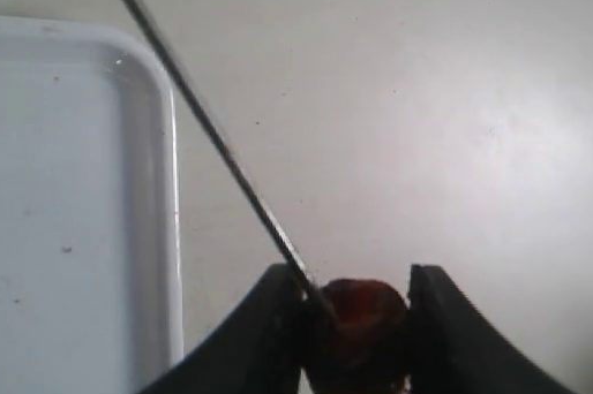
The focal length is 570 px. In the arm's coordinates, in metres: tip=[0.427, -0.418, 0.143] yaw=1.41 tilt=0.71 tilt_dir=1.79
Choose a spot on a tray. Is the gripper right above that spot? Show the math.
Tray: at (87, 325)
Where the gripper would land: (363, 305)
Gap right in the image ≈ -0.019 m
Gap up in the image ≈ -0.050 m
Image right, in the arm's axes = (cos(yaw), sin(yaw)) = (cos(1.41), sin(1.41)) = (0.160, 0.987)
Image up, in the arm's axes = (-sin(yaw), cos(yaw)) = (-0.987, 0.160)
Move = gap right × image right + gap up × image up = -0.019 × (0.160, 0.987) + (-0.050) × (-0.987, 0.160) = (0.046, -0.027) m
Target = tip + move = (0.427, -0.418) + (0.046, -0.027) = (0.473, -0.445) m
Length of the move = √(0.046² + (-0.027)²) = 0.053 m
Lined up (within 0.02 m)? 0.053 ≥ 0.02, so no
